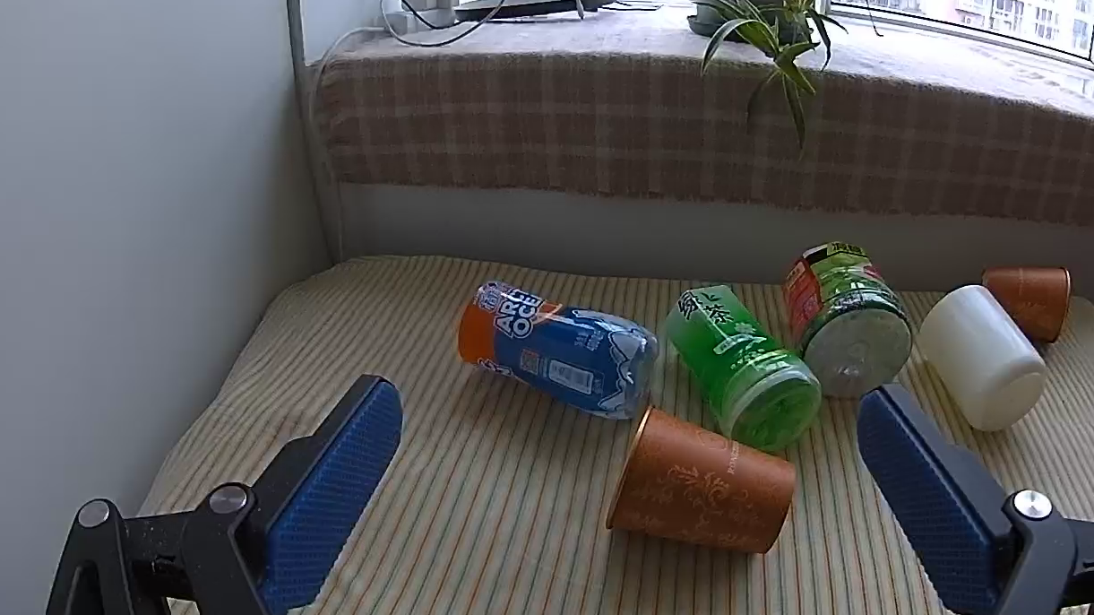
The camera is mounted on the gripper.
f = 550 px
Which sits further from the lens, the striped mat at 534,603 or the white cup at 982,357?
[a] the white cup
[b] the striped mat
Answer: a
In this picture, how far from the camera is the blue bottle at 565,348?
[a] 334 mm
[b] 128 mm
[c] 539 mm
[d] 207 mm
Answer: a
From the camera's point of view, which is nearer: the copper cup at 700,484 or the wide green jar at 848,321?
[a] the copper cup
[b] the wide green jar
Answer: a
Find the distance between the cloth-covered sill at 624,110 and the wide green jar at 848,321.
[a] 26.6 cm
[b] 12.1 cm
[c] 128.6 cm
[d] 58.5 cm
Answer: a
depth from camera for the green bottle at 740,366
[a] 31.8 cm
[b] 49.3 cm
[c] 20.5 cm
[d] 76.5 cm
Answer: a
